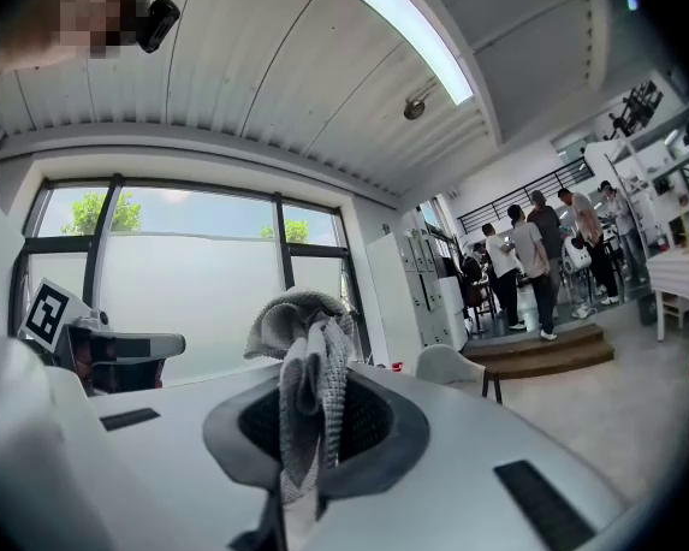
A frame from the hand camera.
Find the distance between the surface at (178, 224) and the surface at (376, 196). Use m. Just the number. 2.51
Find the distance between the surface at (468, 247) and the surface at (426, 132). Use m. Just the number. 2.14
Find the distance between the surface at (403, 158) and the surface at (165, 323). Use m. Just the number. 3.11
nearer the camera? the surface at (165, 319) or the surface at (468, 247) surface at (165, 319)
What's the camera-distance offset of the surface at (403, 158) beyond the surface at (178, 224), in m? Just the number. 0.94
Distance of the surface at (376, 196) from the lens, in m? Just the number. 2.60
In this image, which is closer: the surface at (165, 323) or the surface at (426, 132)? surface at (165, 323)
